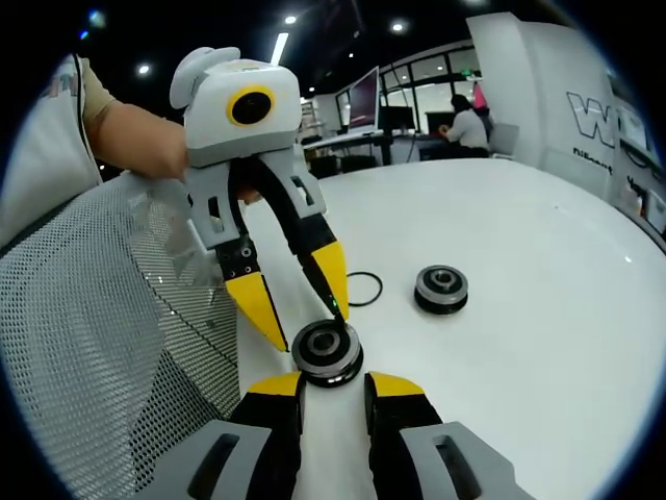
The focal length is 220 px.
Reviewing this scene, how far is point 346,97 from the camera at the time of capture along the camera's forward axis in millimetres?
3670

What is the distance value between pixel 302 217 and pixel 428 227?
0.19m

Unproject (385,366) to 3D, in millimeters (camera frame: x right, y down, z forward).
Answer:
(31, 64, 125)

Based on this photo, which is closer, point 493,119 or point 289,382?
point 289,382

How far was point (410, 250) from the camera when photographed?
22.6 cm

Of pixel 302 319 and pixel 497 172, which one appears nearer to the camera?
pixel 302 319

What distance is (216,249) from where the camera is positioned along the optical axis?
111 mm

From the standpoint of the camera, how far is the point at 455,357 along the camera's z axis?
4.64 inches

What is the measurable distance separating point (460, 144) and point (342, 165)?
1.45m

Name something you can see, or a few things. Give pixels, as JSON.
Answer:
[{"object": "loose rubber ring", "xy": [380, 290]}]

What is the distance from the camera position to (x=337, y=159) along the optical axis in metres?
2.65

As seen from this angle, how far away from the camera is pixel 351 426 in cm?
9.6

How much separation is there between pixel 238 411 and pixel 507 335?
0.17 meters

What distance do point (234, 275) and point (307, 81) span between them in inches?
177.82

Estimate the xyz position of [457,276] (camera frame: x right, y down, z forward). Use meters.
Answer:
(0.095, 0.010, 0.154)

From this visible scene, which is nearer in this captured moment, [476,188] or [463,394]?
[463,394]

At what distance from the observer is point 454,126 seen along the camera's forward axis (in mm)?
1518

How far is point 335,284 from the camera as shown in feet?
0.43
